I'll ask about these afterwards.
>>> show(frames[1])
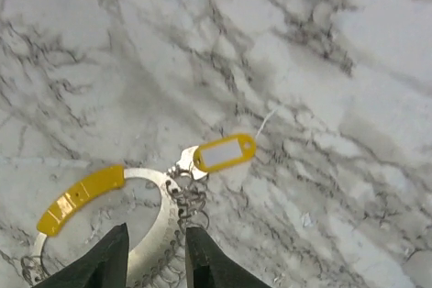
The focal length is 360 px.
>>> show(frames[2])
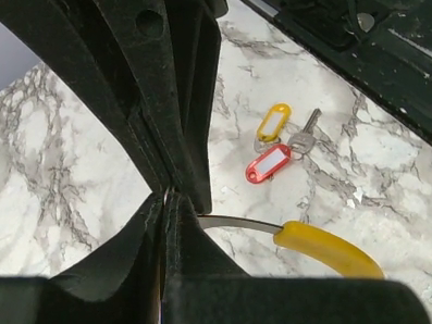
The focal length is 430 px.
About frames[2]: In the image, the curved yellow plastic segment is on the right.
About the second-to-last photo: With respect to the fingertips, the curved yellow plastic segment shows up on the left side of the frame.
